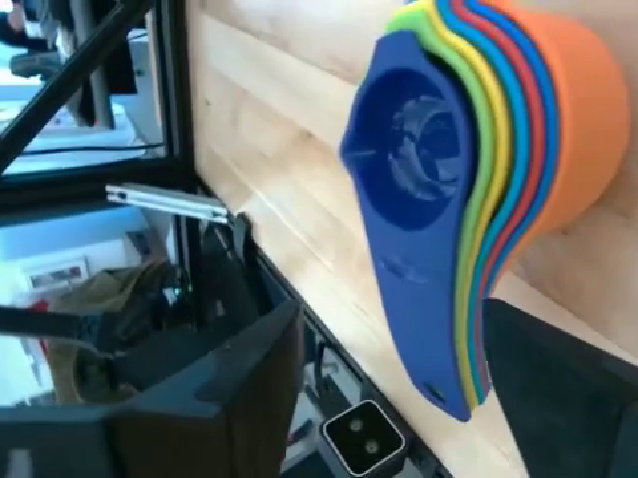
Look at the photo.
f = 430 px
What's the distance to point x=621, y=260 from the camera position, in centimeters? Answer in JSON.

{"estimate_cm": 14.6}

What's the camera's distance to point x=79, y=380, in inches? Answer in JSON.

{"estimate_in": 52.2}

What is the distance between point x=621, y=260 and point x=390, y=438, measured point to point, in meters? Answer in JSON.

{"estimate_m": 0.189}

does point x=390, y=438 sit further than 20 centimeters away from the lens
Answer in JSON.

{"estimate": true}

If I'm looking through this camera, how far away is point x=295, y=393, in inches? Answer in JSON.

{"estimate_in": 3.8}

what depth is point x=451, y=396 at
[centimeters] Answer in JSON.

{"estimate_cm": 14.8}

